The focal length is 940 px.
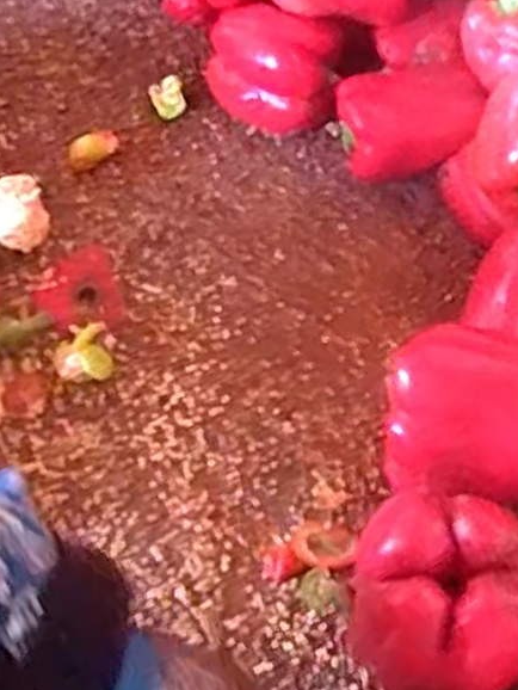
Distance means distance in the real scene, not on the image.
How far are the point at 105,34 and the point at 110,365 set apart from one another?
1.043 feet

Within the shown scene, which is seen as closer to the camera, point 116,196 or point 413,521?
point 413,521

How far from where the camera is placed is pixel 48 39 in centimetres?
80.5

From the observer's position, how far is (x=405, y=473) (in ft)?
1.761

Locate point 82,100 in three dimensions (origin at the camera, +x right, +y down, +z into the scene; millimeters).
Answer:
(-137, -194, 767)

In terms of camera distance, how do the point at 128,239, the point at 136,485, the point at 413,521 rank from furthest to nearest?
the point at 128,239
the point at 136,485
the point at 413,521

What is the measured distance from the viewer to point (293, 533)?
0.590 metres

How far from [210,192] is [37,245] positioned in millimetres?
130

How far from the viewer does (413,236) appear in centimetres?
68.8

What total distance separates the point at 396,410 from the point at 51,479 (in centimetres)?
22.6

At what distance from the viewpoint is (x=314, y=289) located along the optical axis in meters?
0.672

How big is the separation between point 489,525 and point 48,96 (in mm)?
501

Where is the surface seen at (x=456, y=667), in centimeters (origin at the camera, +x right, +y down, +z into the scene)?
(9.8, 16.0, 46.2)

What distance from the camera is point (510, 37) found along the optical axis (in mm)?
609

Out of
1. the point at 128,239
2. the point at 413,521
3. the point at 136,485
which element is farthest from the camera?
the point at 128,239

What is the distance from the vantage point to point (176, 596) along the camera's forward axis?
22.70 inches

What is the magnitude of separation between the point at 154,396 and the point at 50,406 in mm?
66

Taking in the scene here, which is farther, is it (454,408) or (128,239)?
(128,239)

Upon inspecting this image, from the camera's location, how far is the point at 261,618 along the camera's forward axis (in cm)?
56.5

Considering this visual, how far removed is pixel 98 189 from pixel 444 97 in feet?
0.878

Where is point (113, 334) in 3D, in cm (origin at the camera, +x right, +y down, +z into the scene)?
(-9.6, -0.7, 66.1)

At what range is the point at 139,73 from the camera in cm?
78.2
